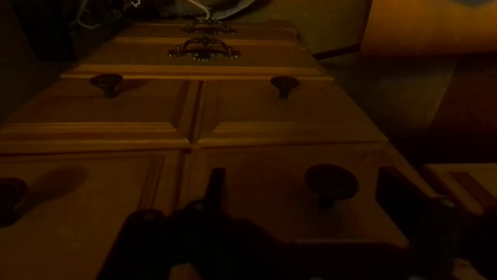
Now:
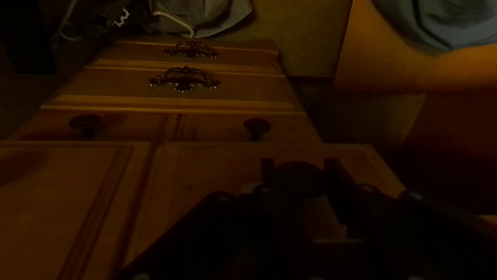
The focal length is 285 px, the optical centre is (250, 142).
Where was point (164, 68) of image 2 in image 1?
[183, 40]
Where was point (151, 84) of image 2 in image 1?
[170, 55]
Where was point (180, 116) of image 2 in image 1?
[201, 82]
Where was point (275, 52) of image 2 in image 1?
[294, 30]
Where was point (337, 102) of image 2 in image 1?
[359, 85]
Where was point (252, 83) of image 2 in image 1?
[273, 53]
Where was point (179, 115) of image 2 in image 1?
[201, 82]
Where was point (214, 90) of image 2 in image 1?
[235, 59]
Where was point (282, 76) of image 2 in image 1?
[304, 48]
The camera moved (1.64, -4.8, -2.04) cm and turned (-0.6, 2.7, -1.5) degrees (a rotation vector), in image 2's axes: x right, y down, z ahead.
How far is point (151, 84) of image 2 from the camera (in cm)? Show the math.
Same point in image 1: (170, 55)
Lens distortion: small
Corrected for the turn = (170, 55) rotated by (0.6, -2.7, 1.5) degrees = (157, 48)
Disparity in y = 48 - 84 = -36 px
Pixels from centre = 48 - 142 = -94 px
Depth = (focal length × move down - pixels from centre × move ahead) / disparity = (285 × (-4.8) - (-94) × (-2.04)) / (-36) = (-1368 - 191.76) / (-36) = -1559.76 / (-36) = 43.3 cm
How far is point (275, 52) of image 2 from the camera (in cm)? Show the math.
Same point in image 1: (294, 30)
Lens distortion: small
Corrected for the turn = (294, 30) rotated by (0.6, -2.7, 1.5) degrees = (283, 28)
Disparity in y = 28 - 52 = -24 px
Pixels from centre = 28 - 142 = -114 px
Depth = (focal length × move down - pixels from centre × move ahead) / disparity = (285 × (-4.8) - (-114) × (-2.04)) / (-24) = (-1368 - 232.56) / (-24) = -1600.56 / (-24) = 66.7 cm
